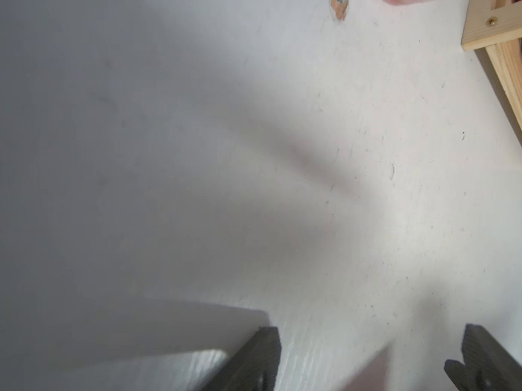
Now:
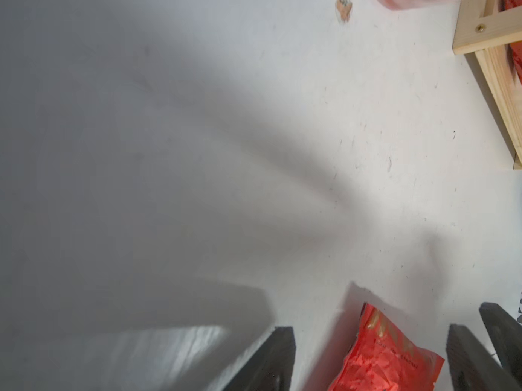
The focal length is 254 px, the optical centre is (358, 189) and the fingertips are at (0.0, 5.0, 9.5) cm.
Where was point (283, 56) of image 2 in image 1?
[270, 62]
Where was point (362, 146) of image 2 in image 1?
[362, 154]
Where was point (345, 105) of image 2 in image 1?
[342, 111]
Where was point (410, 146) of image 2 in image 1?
[415, 151]
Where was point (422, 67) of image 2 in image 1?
[427, 66]
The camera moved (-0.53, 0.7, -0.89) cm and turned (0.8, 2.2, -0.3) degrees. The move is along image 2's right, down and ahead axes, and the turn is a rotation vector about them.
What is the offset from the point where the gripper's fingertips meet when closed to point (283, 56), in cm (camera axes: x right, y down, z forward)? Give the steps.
Match in image 1: (270, 62)
Lens distortion: small
Without the rotation = (270, 62) rotated by (-0.8, -2.2, 0.3) degrees = (260, 64)
Disparity in x = 260 − 283 = -23 px
Pixels from centre = 260 − 358 = -98 px
Depth = (focal length × move right − pixels from centre × move ahead) ÷ disparity = (254 × (-0.53) − (-98) × (-0.89)) ÷ (-23) = (-134.62 − 87.22) ÷ (-23) = -221.84 ÷ (-23) = 9.6 cm
Right of the camera ≈ -2.9 cm
Down from the camera ≈ -4.8 cm
From the fingertips = (right, down, depth) − fingertips = (-2.9, -4.8, 9.6) − (0.0, 5.0, 9.5) = (-2.9, -9.8, 0.1) cm
Would the fingertips close on that exact spot? no
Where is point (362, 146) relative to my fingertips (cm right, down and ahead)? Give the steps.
Match in image 1: (362, 154)
Lens distortion: small, but non-square pixels can throw off triangulation
Estimated depth ≈ 13.8 cm
Right of the camera ≈ 0.3 cm
Down from the camera ≈ -2.2 cm
From the fingertips = (right, down, depth) − fingertips = (0.3, -2.2, 13.8) − (0.0, 5.0, 9.5) = (0.3, -7.2, 4.3) cm
Would the fingertips close on that exact spot? no
